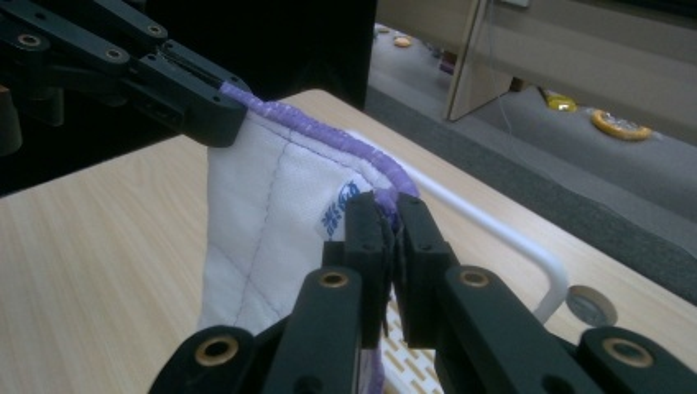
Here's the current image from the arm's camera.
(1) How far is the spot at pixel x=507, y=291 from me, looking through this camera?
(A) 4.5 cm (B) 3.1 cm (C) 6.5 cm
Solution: (C)
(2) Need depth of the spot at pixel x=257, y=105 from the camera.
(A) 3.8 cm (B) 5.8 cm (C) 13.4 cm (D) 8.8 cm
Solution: (C)
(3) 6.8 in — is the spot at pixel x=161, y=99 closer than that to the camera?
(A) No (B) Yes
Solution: (B)
